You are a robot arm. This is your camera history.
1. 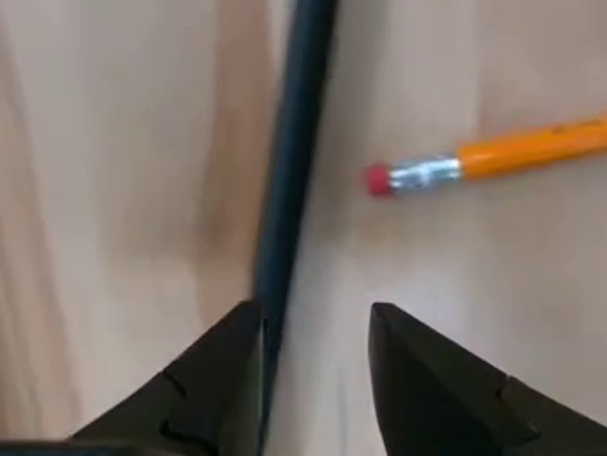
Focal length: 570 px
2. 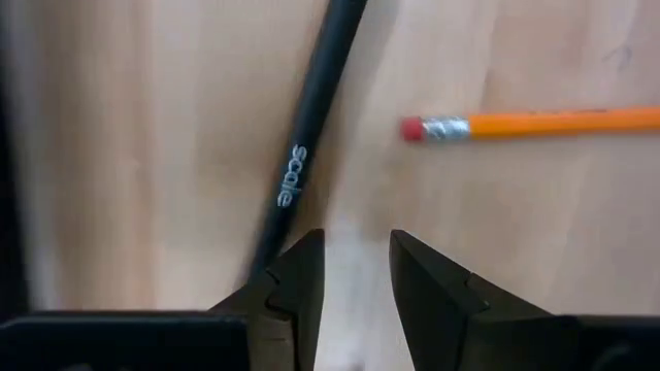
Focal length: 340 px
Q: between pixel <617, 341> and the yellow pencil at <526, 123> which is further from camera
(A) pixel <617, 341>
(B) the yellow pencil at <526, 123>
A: (B)
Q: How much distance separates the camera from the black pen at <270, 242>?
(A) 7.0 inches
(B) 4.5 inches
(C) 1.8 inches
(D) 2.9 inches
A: (B)
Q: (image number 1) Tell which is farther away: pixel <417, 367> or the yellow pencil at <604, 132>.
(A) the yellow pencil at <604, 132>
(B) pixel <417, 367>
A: (A)
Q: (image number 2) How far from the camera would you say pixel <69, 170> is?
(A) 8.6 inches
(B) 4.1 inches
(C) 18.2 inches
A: (B)
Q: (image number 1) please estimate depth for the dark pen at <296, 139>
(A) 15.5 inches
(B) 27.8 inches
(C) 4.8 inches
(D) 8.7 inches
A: (C)
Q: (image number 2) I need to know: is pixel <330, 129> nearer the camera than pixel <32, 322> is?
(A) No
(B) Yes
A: (A)
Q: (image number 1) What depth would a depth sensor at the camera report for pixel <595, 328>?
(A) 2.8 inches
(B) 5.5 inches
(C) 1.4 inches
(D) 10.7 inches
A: (B)
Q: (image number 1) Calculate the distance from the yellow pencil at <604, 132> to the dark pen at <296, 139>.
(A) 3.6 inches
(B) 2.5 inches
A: (B)
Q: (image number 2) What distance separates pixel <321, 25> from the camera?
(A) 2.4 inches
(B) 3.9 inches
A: (B)
